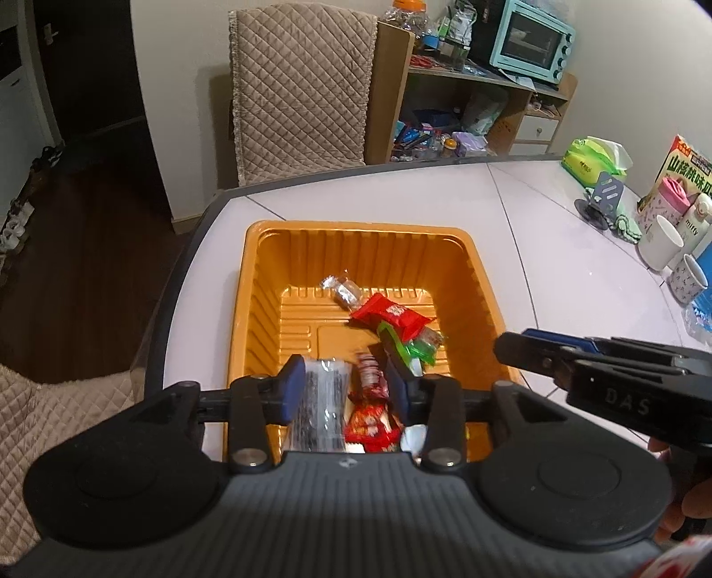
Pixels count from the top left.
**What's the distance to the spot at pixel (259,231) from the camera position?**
11.3 inches

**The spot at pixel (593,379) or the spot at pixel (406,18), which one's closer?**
the spot at pixel (593,379)

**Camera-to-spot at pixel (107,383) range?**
20.8 inches

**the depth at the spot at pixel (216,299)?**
12.6 inches

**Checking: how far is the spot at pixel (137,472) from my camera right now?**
1.9 inches

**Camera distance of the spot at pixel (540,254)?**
16.5 inches

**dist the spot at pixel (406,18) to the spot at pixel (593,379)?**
45.7 inches

